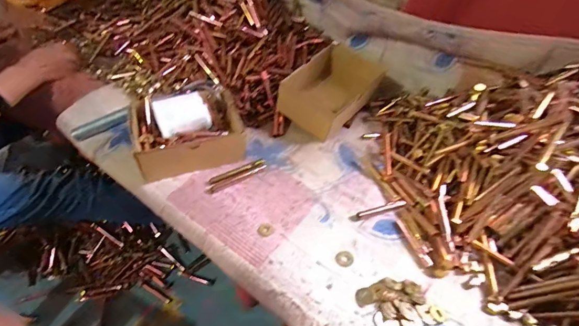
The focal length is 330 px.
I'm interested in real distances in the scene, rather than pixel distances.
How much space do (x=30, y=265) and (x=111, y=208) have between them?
0.895 feet

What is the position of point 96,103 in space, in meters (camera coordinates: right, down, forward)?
(-0.419, -0.129, 0.703)

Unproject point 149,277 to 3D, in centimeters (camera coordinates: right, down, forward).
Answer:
(-41.3, 33.9, 95.0)

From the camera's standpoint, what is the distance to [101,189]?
899mm

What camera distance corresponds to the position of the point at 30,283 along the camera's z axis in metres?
0.886

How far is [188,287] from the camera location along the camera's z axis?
3.075 ft

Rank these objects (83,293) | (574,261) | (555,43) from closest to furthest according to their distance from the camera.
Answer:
(574,261) → (555,43) → (83,293)

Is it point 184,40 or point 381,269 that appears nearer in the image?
point 381,269

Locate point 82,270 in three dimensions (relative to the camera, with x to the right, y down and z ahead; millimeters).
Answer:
(-613, 317, 943)

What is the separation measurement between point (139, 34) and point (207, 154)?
1.646ft

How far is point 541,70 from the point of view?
2.121ft

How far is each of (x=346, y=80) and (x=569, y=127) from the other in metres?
0.421

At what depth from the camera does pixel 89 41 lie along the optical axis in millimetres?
862

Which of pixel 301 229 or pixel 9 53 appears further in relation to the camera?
pixel 9 53

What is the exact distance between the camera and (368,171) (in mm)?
613

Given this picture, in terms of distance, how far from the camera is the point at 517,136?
541 millimetres

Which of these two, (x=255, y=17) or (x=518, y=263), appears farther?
(x=255, y=17)

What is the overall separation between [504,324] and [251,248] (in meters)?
0.352

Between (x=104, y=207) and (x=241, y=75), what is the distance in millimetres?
579

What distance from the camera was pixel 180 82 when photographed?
741 millimetres

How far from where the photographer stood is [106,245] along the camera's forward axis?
37.86 inches

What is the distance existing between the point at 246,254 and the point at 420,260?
256mm

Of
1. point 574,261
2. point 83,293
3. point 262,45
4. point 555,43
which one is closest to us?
point 574,261
